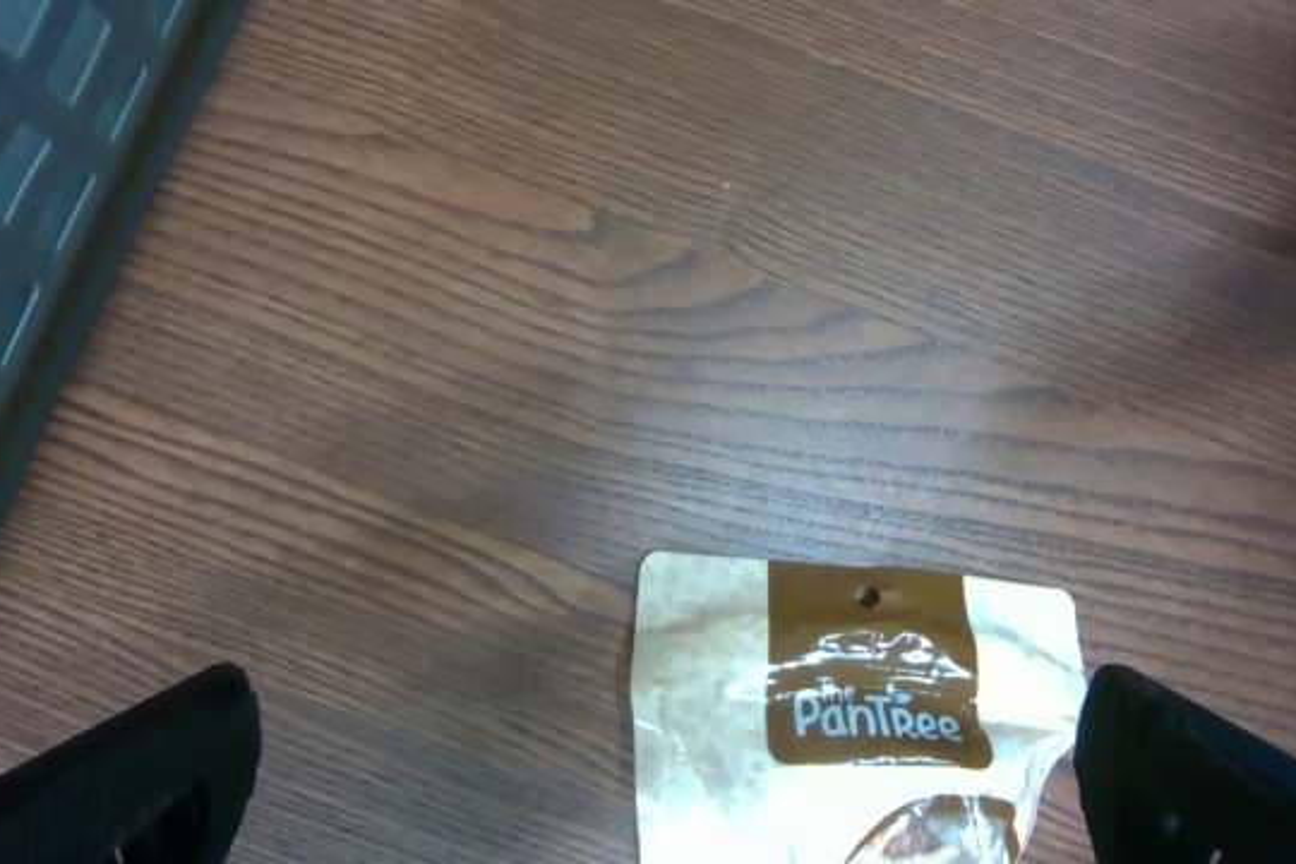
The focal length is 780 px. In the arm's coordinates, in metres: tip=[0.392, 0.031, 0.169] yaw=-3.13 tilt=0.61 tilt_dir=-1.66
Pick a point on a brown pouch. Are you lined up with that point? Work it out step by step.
Brown pouch: pixel (858, 697)
Where the gripper would land if lowered straight down: (613, 606)
Gap right in the image ≈ 0.078 m
Gap up in the image ≈ -0.027 m
Image right, in the arm's axes = (cos(yaw), sin(yaw)) = (cos(-3.13), sin(-3.13)) = (-1.000, -0.012)
Image up, in the arm's axes = (-sin(yaw), cos(yaw)) = (0.012, -1.000)
Move = gap right × image right + gap up × image up = 0.078 × (-1.000, -0.012) + (-0.027) × (0.012, -1.000) = (-0.078, 0.026) m
New position = tip + move = (0.392, 0.031) + (-0.078, 0.026) = (0.314, 0.057) m
Distance to move = √((-0.078)² + 0.026²) = 0.082 m
Lined up (within 0.02 m)? 0.082 ≥ 0.02, so no
